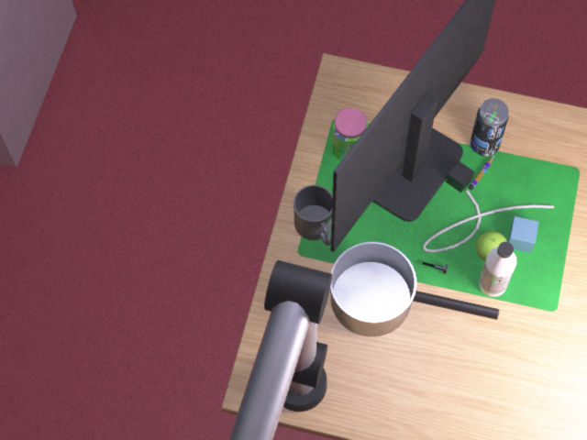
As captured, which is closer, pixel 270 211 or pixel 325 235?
pixel 325 235

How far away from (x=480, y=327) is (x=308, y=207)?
1.433ft

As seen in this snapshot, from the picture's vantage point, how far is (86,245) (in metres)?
3.40

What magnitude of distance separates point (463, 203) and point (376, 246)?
9.74 inches

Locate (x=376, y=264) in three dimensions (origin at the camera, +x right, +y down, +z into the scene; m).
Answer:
(0.171, 0.092, 2.471)

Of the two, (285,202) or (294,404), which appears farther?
(285,202)

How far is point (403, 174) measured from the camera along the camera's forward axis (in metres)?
2.54

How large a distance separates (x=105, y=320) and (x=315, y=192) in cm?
105.9

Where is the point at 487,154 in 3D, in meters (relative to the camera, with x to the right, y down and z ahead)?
(0.415, -0.140, 2.562)

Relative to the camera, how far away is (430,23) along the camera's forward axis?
3.70m

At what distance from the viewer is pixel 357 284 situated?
2.45 m

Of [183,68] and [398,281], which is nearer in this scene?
[398,281]

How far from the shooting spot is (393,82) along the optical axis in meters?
2.66

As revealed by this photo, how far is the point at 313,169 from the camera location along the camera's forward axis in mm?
2570

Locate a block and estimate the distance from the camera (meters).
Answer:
(459, 177), 2.512 meters

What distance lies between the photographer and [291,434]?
10.385ft

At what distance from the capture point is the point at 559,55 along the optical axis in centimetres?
364.3

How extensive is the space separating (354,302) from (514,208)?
39.9 centimetres
